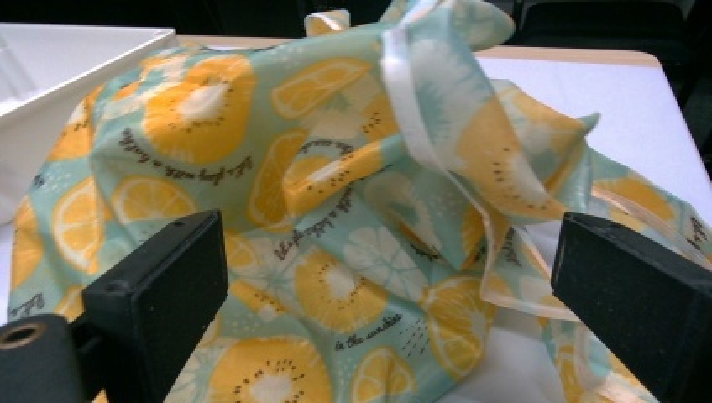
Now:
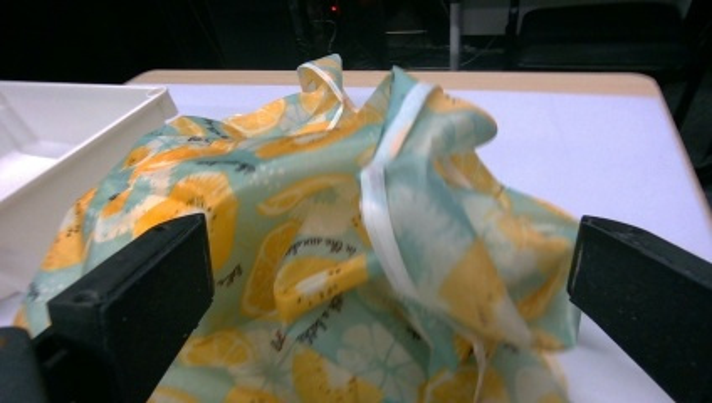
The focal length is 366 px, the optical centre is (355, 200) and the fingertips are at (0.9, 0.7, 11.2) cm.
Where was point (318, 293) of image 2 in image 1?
[329, 180]
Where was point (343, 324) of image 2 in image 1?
[350, 225]
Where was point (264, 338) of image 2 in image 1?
[268, 247]
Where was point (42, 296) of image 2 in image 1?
[48, 183]
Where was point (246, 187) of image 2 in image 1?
[264, 63]
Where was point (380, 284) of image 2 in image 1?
[390, 178]
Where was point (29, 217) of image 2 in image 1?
[30, 137]
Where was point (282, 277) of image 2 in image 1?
[292, 173]
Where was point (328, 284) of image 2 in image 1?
[340, 171]
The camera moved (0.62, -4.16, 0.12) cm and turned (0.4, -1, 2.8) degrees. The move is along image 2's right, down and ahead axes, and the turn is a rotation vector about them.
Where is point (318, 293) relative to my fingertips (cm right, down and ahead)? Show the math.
Same point in image 1: (329, 180)
Lens distortion: small
Without the rotation = (329, 180) rotated by (-0.4, 1, -2.8) degrees = (335, 184)
Disparity in y = 184 - 293 = -109 px
Pixels from centre = 184 - 200 = -16 px
Depth = (focal length * move down - pixels from centre * move ahead) / disparity = (366 * (-4.16) - (-16) * 0.12) / (-109) = (-1522.56 - (-1.92)) / (-109) = -1520.64 / (-109) = 14.0 cm
Right of the camera = (x - centre x) * depth / focal length = (318 - 355) * 14.0 / 366 = -1.4 cm
Down from the camera = (y - centre y) * depth / focal length = (293 - 200) * 14.0 / 366 = 3.6 cm
From the fingertips = (right, down, depth) - fingertips = (-1.4, 3.6, 14.0) - (0.9, 0.7, 11.2) = (-2.3, 2.9, 2.8) cm
Would closing now pinch that exact spot? no
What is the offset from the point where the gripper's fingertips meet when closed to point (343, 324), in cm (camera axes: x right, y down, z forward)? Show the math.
Same point in image 1: (350, 225)
Lens distortion: small
Without the rotation = (350, 225) rotated by (-0.4, 1, -2.8) degrees = (358, 228)
Disparity in y = 228 - 324 = -96 px
Pixels from centre = 228 - 200 = 28 px
Depth = (focal length * move down - pixels from centre * move ahead) / disparity = (366 * (-4.16) - 28 * 0.12) / (-96) = (-1522.56 - 3.36) / (-96) = -1525.92 / (-96) = 15.9 cm
Right of the camera = (x - centre x) * depth / focal length = (343 - 355) * 15.9 / 366 = -0.5 cm
Down from the camera = (y - centre y) * depth / focal length = (324 - 200) * 15.9 / 366 = 5.4 cm
From the fingertips = (right, down, depth) - fingertips = (-0.5, 5.4, 15.9) - (0.9, 0.7, 11.2) = (-1.4, 4.7, 4.7) cm
Would closing now pinch that exact spot? no
